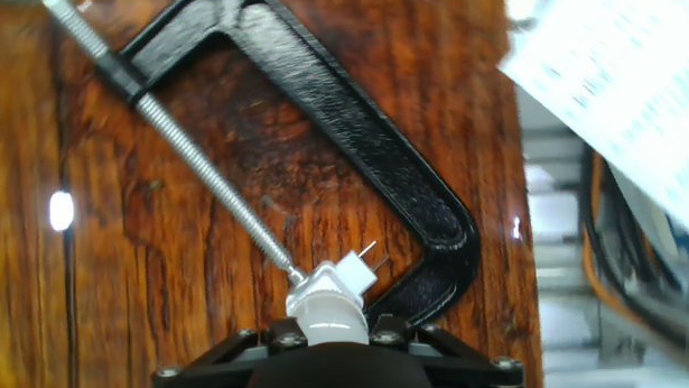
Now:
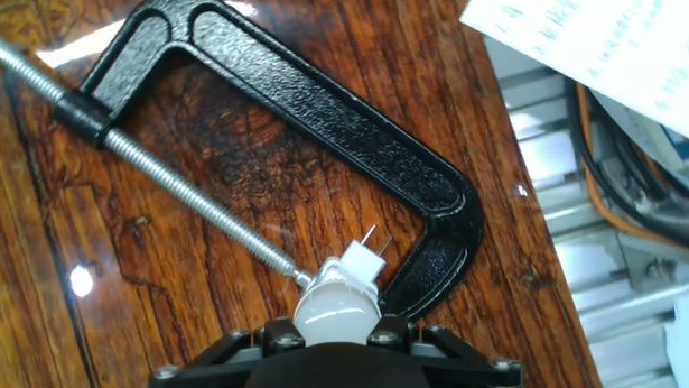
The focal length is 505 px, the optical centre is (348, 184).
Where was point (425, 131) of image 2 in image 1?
[442, 163]
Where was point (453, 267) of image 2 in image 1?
[439, 299]
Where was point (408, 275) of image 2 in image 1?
[395, 296]
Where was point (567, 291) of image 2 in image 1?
[539, 347]
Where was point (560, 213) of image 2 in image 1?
[550, 271]
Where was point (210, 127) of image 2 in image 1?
[239, 112]
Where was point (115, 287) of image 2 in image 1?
[115, 240]
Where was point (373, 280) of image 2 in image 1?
[361, 294]
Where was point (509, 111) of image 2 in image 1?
[525, 162]
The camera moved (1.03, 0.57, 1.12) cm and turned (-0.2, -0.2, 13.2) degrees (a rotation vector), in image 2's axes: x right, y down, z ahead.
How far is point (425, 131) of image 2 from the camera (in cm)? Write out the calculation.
In image 1: (442, 163)
Lens distortion: small
Corrected for the turn = (442, 163) rotated by (0.2, 0.2, -13.2) degrees = (436, 140)
Shift in x = 436 - 425 = 11 px
Pixels from centre = 436 - 348 = 88 px
Depth = (focal length · move right - pixels from centre · move ahead) / shift = (505 · 1.03 - 88 · 1.12) / 11 = (520.15 - 98.56) / 11 = 421.59 / 11 = 38.3 cm
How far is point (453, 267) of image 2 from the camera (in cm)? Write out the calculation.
In image 1: (439, 299)
Lens distortion: small
Corrected for the turn = (439, 299) rotated by (0.2, 0.2, -13.2) degrees = (464, 273)
Shift in x = 464 - 453 = 11 px
Pixels from centre = 464 - 348 = 116 px
Depth = (focal length · move right - pixels from centre · move ahead) / shift = (505 · 1.03 - 116 · 1.12) / 11 = (520.15 - 129.92) / 11 = 390.23 / 11 = 35.5 cm
